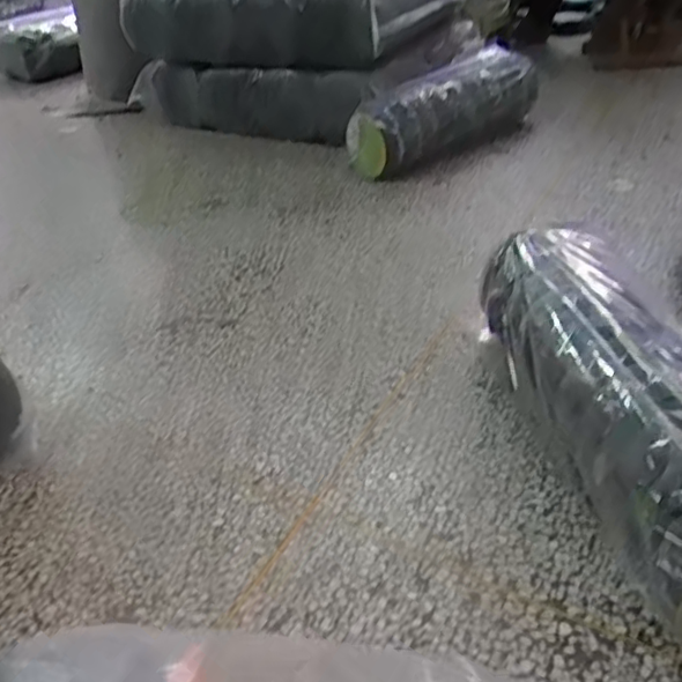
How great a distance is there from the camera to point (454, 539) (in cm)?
77.2

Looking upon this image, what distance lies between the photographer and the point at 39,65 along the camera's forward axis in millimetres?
2522

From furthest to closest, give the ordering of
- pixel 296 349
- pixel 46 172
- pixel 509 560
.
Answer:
pixel 46 172 > pixel 296 349 > pixel 509 560

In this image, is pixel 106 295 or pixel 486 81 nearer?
pixel 106 295

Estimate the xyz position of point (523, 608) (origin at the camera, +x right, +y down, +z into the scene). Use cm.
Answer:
(18.4, 27.1, 70.0)

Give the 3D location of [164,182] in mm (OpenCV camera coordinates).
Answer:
(-435, -393, 1710)

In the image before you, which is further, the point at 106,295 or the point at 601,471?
the point at 106,295

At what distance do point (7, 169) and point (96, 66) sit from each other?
471 millimetres

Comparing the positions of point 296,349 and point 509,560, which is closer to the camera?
point 509,560

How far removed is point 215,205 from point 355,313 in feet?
1.900

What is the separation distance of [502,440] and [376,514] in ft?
0.650

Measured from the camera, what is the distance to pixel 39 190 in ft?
5.813

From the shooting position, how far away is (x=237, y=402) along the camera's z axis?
99.5 cm

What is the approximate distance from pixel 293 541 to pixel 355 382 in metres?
0.290

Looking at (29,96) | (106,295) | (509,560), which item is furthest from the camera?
(29,96)

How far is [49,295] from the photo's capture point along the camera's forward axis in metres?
1.281

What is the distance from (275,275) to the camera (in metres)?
1.291

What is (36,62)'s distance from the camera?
250.7cm

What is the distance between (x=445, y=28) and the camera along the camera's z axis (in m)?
1.938

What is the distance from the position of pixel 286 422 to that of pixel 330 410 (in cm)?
6.3

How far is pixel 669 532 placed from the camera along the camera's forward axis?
58.1 cm

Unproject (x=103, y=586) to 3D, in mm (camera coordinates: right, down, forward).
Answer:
(-259, 268, 756)

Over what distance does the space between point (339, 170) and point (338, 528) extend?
106.5 cm
